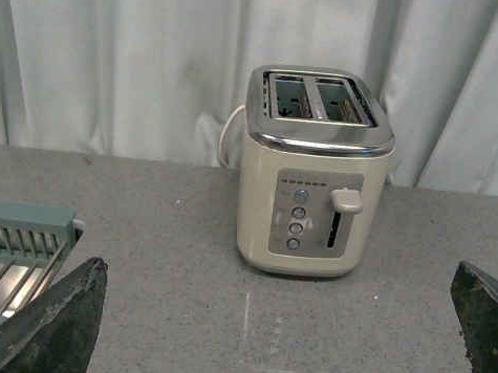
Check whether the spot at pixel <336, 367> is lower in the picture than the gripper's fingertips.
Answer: Yes.
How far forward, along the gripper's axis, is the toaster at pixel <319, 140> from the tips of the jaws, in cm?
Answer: That'd be 28.9 centimetres.
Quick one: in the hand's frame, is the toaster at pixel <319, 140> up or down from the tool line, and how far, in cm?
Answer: The gripper should go 8.5 centimetres down.
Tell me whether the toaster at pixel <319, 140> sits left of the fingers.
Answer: no
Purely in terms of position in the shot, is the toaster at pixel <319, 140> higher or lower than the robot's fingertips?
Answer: In the shot, the toaster at pixel <319, 140> appears higher than the robot's fingertips.
